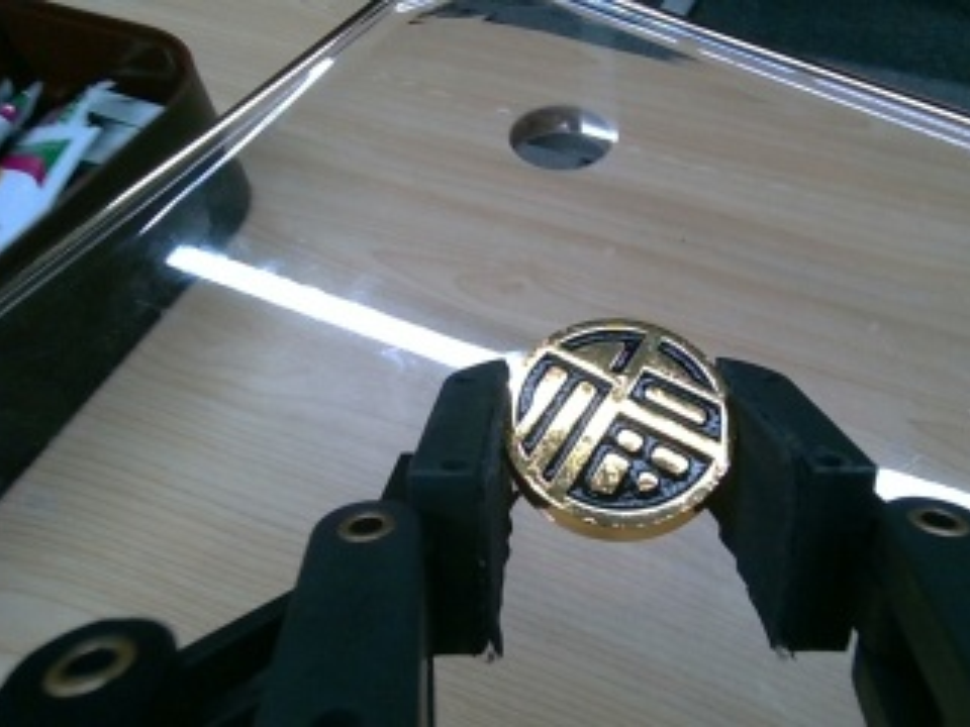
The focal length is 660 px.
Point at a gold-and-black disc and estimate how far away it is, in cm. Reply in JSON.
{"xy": [619, 428], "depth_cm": 9.0}
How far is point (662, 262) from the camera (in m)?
0.28
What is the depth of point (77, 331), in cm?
22.4
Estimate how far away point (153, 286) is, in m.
0.25
